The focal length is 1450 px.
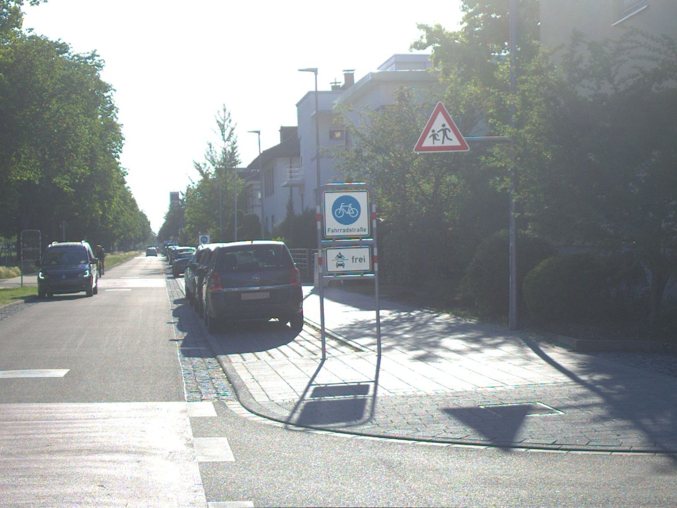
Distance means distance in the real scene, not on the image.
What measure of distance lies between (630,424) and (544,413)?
3.55 ft

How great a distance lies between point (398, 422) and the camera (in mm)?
12233

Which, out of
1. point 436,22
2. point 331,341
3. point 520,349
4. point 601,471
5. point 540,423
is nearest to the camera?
point 601,471

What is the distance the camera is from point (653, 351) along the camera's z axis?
18563mm

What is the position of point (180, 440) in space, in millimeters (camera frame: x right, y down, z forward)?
(-1251, 1475, 11532)

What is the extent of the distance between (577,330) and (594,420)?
8506 mm

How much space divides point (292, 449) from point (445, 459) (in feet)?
4.08

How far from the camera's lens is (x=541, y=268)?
24.4 meters

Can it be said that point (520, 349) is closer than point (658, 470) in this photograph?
No

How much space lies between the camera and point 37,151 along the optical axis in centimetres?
5439

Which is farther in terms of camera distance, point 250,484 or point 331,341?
point 331,341

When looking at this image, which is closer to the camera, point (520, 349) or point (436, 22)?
point (520, 349)

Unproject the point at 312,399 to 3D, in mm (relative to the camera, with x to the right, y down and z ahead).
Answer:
(-263, 1454, 14550)

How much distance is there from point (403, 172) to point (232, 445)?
23.6 metres

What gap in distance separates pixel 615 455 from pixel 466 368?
669 cm

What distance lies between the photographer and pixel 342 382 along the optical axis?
52.5 feet

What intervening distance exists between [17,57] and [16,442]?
4287 centimetres

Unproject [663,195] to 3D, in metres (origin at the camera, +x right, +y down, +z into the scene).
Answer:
(4.52, -0.80, 20.14)

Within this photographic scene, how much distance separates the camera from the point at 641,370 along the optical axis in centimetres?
1617

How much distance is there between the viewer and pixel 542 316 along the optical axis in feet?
79.4

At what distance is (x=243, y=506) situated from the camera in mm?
8377

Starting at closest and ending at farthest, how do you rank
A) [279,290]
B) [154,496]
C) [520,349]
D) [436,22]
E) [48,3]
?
[154,496] → [520,349] → [279,290] → [436,22] → [48,3]

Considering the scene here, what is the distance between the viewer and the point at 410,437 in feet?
37.7
